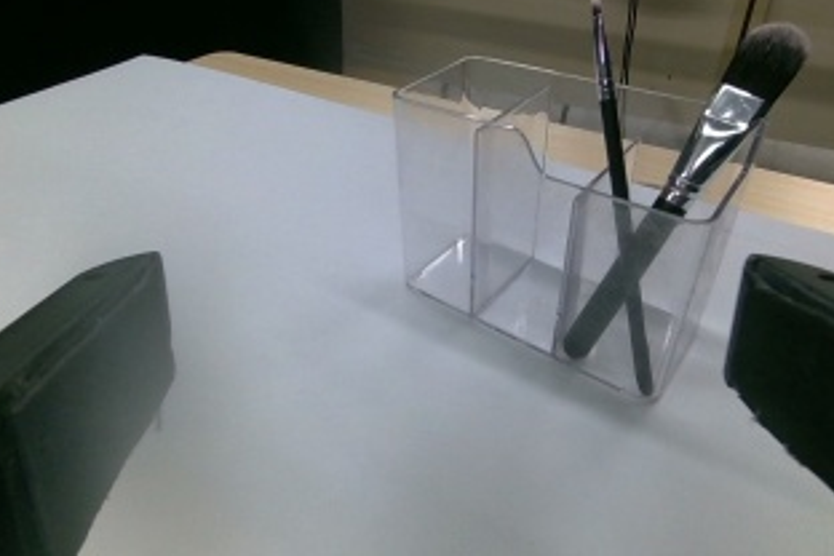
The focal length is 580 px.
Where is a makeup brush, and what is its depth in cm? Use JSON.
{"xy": [771, 54], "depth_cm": 19.5}
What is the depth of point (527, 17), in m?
1.443
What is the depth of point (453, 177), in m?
0.234
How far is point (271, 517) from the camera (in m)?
0.197
